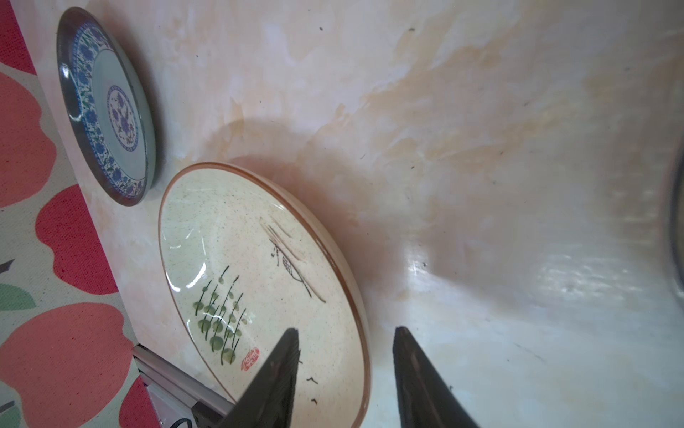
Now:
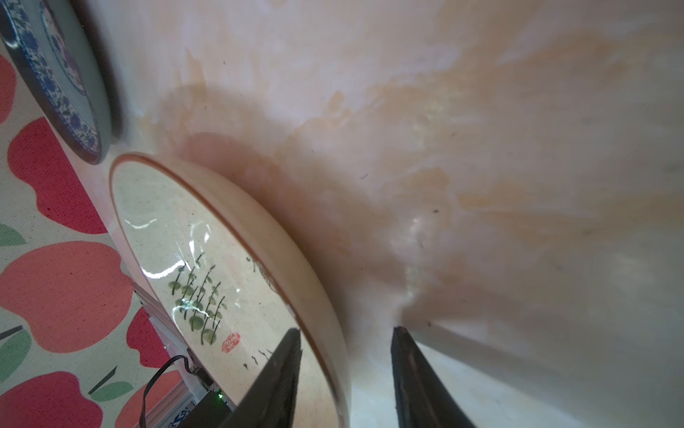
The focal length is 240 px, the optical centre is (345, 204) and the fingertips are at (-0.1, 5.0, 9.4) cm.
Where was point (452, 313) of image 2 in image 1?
[438, 246]
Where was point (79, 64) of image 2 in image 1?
[135, 126]
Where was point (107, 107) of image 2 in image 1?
[154, 155]
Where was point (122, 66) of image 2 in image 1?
[172, 121]
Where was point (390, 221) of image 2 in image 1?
[384, 185]
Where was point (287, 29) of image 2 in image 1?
[306, 71]
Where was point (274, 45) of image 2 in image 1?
[297, 82]
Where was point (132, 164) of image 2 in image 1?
[189, 177]
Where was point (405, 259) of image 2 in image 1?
[398, 213]
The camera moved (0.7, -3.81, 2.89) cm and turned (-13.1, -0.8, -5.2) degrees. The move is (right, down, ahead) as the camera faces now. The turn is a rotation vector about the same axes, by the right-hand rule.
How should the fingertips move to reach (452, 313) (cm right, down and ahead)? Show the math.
Match in image 1: (438, 246)
Lens distortion: small
Corrected for the turn = (438, 246) rotated by (13.1, 0.8, 5.2) degrees = (439, 199)
Shift in y = 199 - 313 = -114 px
Pixels from centre = 199 - 204 = -5 px
Depth = (focal length * move down - pixels from centre * move ahead) / shift = (240 * (-3.81) - (-5) * 2.89) / (-114) = (-914.4 - (-14.45)) / (-114) = -899.95 / (-114) = 7.9 cm
Right of the camera ~ 3.5 cm
Down from the camera ~ 3.4 cm
From the fingertips = (right, down, depth) - fingertips = (3.5, 3.4, 7.9) - (-0.1, 5.0, 9.4) = (3.6, -1.6, -1.5) cm
Would closing now pinch that exact spot? no
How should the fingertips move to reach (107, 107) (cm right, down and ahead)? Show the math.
Match in image 1: (154, 155)
Lens distortion: small
Corrected for the turn = (154, 155) rotated by (13.1, 0.8, 5.2) degrees = (151, 76)
Shift in x = 151 - 107 = 44 px
Pixels from centre = 151 - 345 = -194 px
Depth = (focal length * move right - pixels from centre * move ahead) / shift = (240 * 0.7 - (-194) * 2.89) / 44 = (168 - (-560.66)) / 44 = 728.66 / 44 = 16.6 cm
Right of the camera ~ -16.5 cm
Down from the camera ~ -6.2 cm
From the fingertips = (right, down, depth) - fingertips = (-16.5, -6.2, 16.6) - (-0.1, 5.0, 9.4) = (-16.4, -11.2, 7.2) cm
Would closing now pinch that exact spot? no
